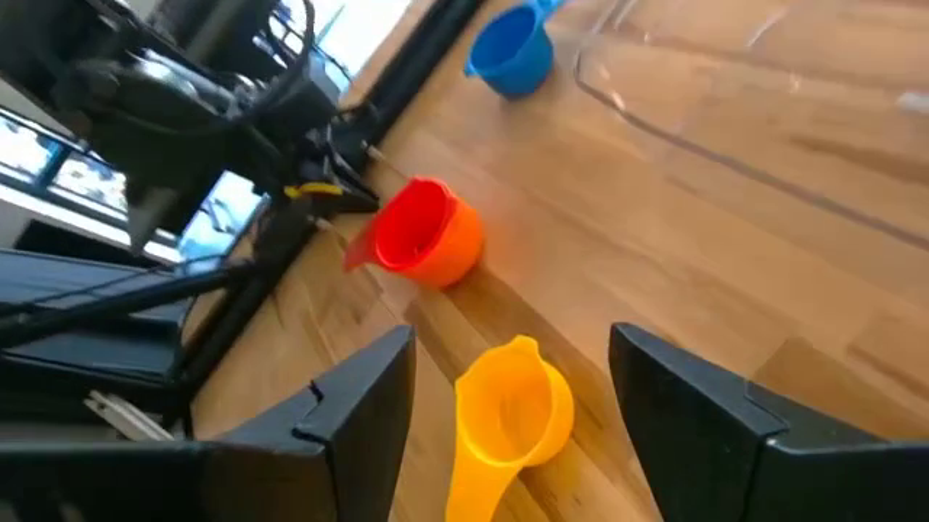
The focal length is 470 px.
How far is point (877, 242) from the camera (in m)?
0.237
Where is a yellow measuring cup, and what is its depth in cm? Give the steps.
Location: (514, 400)
Edges: (455, 426), (568, 435)
Apparent size = √((568 - 455)² + (435 - 426)²) = 113 px
Physical size ≈ 7.0 cm
Distance = focal length · physical size / apparent size = 470 · 7.0 / 113 = 29.1 cm
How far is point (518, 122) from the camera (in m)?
0.440
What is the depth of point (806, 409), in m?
0.067
